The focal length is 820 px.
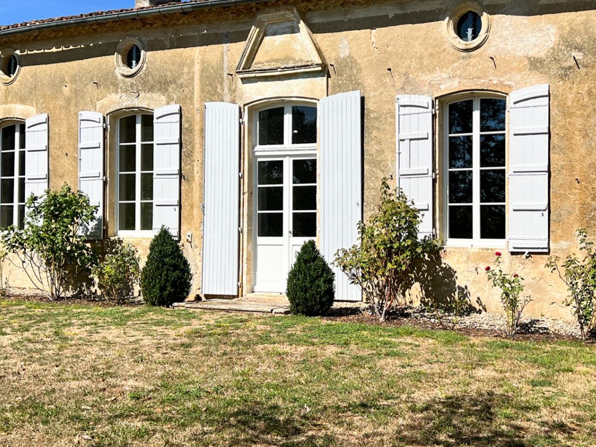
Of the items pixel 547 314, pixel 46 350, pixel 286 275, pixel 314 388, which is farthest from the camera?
pixel 286 275

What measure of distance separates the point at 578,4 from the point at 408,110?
7.07 ft

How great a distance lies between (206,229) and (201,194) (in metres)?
0.47

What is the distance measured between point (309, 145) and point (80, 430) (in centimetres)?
588

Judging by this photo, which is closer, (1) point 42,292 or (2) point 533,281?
(2) point 533,281

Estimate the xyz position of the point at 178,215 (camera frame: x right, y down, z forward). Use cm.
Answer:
(-153, -11, 1074)

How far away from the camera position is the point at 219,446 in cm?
443

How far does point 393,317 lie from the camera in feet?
29.3

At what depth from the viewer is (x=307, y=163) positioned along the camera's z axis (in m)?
10.2

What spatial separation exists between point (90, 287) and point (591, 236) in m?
6.61

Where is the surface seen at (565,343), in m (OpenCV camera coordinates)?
(2.43, 1.09, 7.45)

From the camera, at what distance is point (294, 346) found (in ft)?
23.7

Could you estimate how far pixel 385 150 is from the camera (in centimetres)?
945

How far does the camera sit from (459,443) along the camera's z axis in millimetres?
4415

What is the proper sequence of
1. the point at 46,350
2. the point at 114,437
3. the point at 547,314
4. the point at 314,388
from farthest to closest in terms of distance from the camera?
the point at 547,314
the point at 46,350
the point at 314,388
the point at 114,437

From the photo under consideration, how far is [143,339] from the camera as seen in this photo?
774 cm

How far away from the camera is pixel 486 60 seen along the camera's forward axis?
882 cm

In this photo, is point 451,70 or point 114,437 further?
point 451,70

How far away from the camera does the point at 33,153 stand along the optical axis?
1193 cm

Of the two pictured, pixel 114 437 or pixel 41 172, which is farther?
pixel 41 172

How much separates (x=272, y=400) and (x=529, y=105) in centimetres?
474

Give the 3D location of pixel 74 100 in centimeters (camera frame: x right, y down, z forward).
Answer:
(-312, -173, 1161)

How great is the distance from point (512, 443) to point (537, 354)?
2.63 metres
